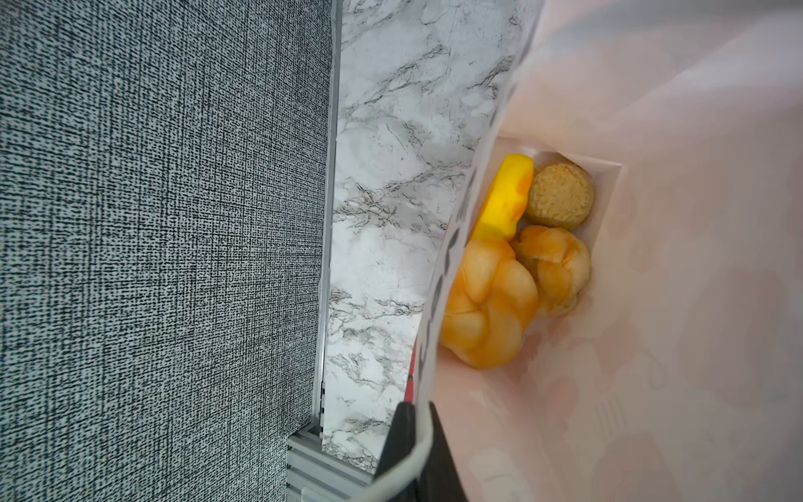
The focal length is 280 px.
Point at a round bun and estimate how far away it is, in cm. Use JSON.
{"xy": [561, 195], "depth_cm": 21.4}
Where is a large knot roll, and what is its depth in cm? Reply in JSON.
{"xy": [486, 304], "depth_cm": 18.7}
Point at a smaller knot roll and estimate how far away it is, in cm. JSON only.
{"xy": [553, 268], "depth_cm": 19.8}
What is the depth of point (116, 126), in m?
0.251
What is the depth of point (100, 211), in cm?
24.7
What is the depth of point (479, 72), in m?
0.322
